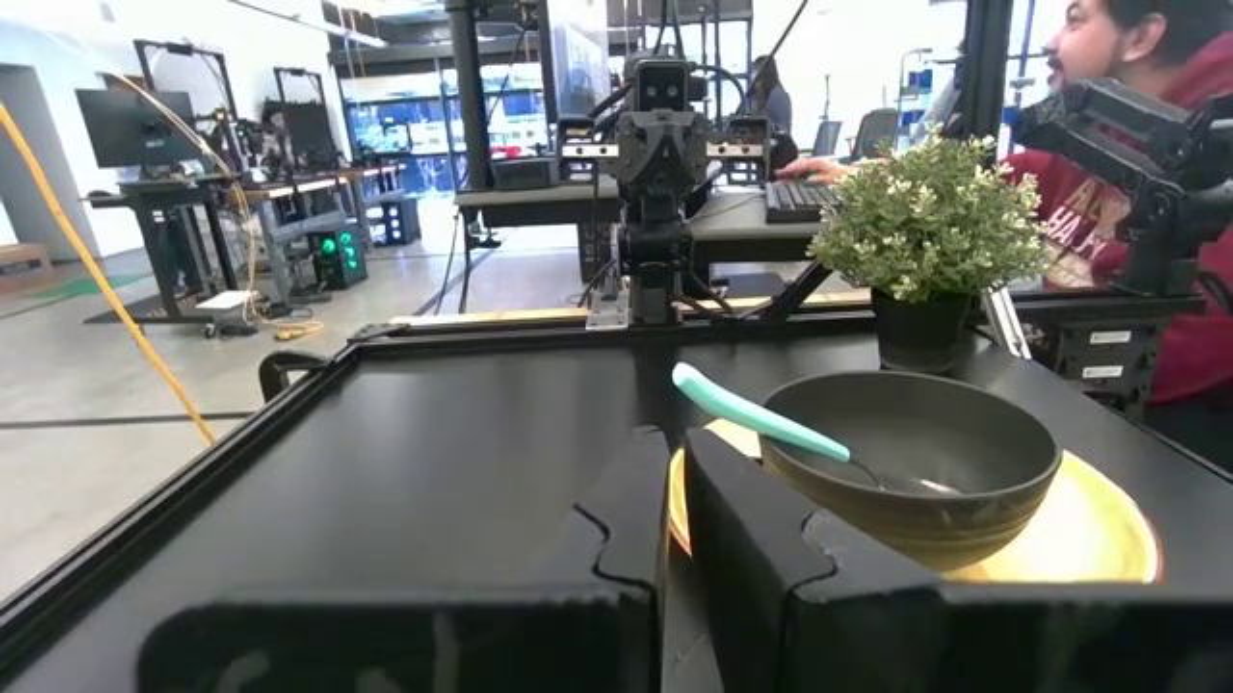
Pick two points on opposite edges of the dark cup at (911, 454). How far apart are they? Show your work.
Real span: about 14.9 cm
Edges: (778, 388), (1031, 515)
Span in pixels = sqrt((1031 - 778)^2 + (515 - 388)^2) = 283 px
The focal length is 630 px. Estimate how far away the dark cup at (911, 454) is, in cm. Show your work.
Distance from the camera = focal length * real span / span in pixels = 630 * 14.9 / 283 = 33.2 cm
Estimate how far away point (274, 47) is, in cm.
477.0
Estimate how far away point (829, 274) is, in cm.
70.7
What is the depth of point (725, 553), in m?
0.081
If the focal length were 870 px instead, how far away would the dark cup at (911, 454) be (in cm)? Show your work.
Distance from the camera = focal length * real span / span in pixels = 870 * 14.9 / 283 = 45.8 cm
